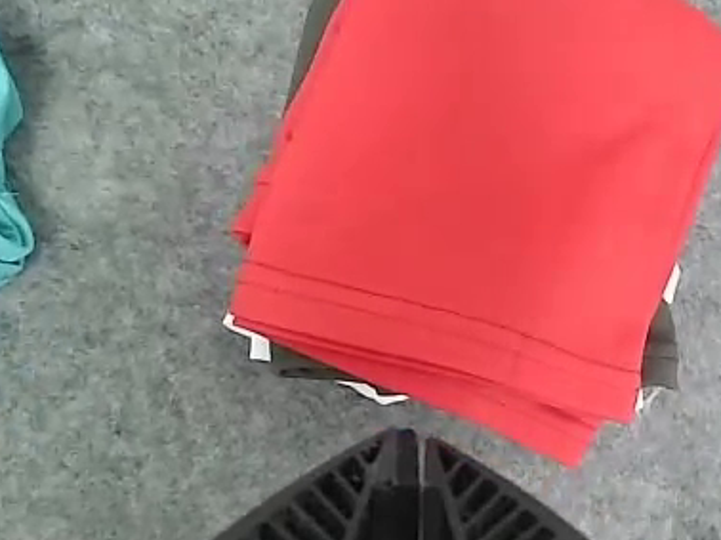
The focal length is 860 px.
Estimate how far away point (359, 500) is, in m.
0.12
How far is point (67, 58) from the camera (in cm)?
30.2
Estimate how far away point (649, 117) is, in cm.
30.7
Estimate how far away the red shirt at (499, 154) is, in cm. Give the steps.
Physical size ~ 15.1 cm
Edges: (297, 89), (694, 218)
Size in pixels = sqrt((694 - 297)**2 + (218 - 89)**2) = 417 px
Depth = focal length * physical size / size in pixels = 860 * 15.1 / 417 = 31.1 cm
